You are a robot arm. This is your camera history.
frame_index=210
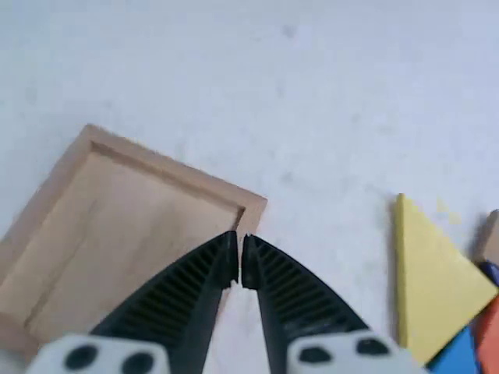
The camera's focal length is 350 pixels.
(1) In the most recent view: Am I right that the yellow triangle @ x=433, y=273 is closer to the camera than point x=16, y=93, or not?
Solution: Yes.
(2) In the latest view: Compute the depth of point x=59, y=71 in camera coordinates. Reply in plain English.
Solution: Close to 229 mm.
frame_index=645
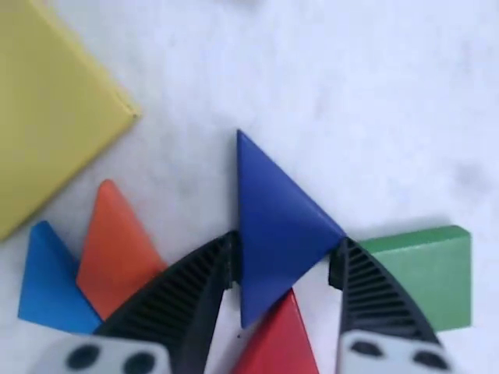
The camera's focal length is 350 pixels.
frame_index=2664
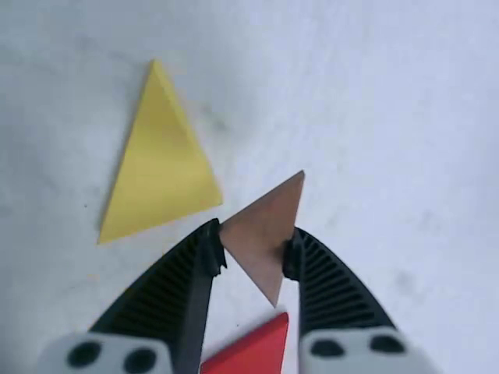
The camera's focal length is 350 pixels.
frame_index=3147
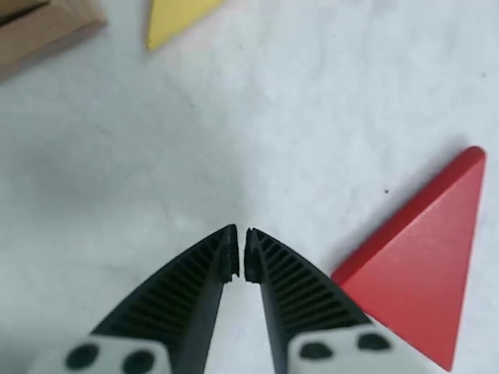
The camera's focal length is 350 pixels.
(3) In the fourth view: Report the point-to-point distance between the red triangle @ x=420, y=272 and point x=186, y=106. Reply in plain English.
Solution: That's roughly 97 mm.
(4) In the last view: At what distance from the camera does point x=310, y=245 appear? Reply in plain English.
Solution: 127 mm or so.
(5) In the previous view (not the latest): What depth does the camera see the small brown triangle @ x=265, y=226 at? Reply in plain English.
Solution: It's about 120 mm away.
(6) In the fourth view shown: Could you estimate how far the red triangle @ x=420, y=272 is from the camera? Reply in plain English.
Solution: Roughly 122 mm from the viewpoint.
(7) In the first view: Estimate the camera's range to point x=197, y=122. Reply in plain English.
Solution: It's 219 mm away.
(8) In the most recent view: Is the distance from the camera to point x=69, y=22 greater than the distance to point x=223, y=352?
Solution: No.
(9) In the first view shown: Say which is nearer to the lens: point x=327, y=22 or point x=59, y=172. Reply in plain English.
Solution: I'd say point x=59, y=172.
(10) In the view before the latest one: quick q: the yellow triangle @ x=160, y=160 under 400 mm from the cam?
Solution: Yes.
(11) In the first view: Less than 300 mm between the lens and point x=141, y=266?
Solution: Yes.
